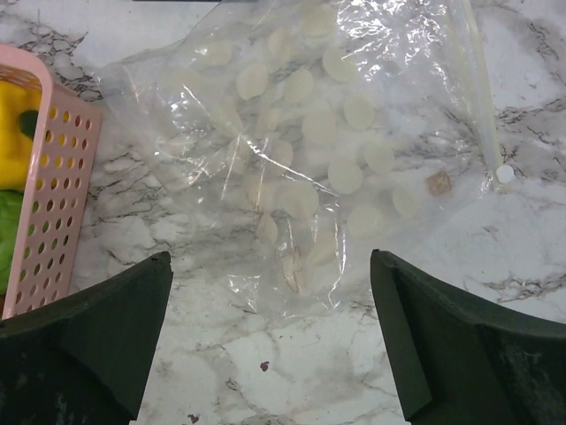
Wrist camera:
What's the distance to the spot at pixel 222,197 from the camera position?
approx. 29.0cm
please estimate depth for the spot at pixel 351,339
approx. 30.8cm
Tell me how far into the scene the spot at pixel 352,102 sits, measured from the camera.
approx. 29.0cm
what is distance of the spot at pixel 49,197 to the camera
approx. 22.5cm
What is the direct line distance between the spot at pixel 337,302 and the spot at pixel 49,197?
approx. 23.3cm
